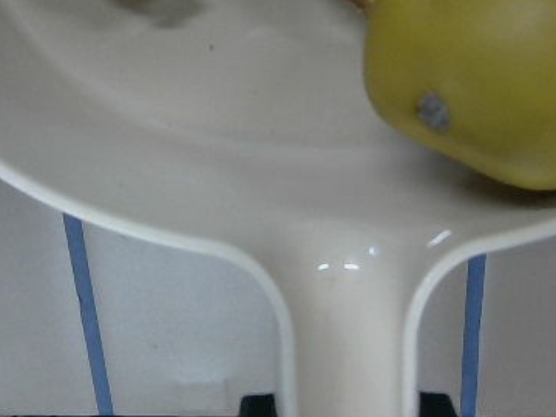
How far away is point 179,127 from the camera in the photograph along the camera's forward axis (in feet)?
0.64

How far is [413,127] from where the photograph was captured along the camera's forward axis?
0.480ft

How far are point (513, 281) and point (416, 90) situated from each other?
1.027 feet

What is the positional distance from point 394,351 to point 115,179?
0.07m

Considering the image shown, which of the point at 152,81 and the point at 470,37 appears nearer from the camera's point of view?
the point at 470,37

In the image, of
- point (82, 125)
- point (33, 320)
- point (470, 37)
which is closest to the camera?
point (470, 37)

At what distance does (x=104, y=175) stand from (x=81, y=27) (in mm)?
55

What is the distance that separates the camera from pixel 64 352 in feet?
1.52

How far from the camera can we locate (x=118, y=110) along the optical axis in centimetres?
19.3

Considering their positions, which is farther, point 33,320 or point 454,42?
point 33,320

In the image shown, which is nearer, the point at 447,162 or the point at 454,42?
the point at 454,42

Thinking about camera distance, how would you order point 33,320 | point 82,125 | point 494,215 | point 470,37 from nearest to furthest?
point 470,37 → point 494,215 → point 82,125 → point 33,320

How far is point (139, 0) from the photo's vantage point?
196 mm

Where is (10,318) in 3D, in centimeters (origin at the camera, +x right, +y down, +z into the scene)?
(-16.7, 6.9, 45.4)

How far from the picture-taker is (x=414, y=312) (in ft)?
0.46

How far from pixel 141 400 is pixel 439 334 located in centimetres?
19.7

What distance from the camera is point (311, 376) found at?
140 mm

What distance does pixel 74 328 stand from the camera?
45.5 centimetres

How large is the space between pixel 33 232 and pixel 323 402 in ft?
1.07

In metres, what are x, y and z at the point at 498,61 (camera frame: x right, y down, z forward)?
(0.039, -0.026, 0.126)

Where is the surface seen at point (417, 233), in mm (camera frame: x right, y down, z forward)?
(30, 5, 152)

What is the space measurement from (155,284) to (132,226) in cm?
29.9

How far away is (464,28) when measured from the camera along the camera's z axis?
12.8 cm
